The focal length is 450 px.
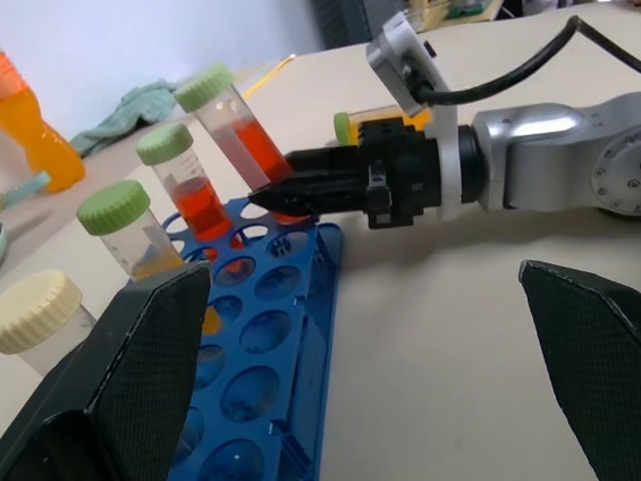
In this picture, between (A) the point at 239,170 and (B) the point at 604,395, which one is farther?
(A) the point at 239,170

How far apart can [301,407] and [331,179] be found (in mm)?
130

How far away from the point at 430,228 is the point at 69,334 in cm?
22.4

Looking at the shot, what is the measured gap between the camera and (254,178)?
11.06 inches

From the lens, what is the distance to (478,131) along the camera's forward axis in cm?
25.6

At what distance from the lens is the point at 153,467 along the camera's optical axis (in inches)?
2.77

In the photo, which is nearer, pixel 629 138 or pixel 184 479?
pixel 184 479

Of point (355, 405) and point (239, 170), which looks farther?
point (239, 170)

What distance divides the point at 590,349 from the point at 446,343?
16.4 cm

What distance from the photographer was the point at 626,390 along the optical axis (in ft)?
0.219

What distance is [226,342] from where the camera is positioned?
0.224 metres

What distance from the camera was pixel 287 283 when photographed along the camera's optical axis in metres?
0.259

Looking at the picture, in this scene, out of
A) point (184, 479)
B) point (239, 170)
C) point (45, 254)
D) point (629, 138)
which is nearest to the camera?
point (184, 479)

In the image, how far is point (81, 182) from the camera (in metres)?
0.654

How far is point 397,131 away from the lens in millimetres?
262

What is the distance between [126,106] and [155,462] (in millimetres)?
805

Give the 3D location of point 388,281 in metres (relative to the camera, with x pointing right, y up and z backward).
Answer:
(0.043, -0.026, -0.285)

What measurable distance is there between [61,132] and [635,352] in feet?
2.714

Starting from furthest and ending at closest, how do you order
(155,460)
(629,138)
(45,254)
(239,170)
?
(45,254)
(239,170)
(629,138)
(155,460)

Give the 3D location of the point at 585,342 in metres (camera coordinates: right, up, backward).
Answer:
(0.046, -0.018, -0.077)

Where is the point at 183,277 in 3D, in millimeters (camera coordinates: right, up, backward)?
(-27, -7, -88)

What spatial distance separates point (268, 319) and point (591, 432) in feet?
0.575

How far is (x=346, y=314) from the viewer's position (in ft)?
0.903
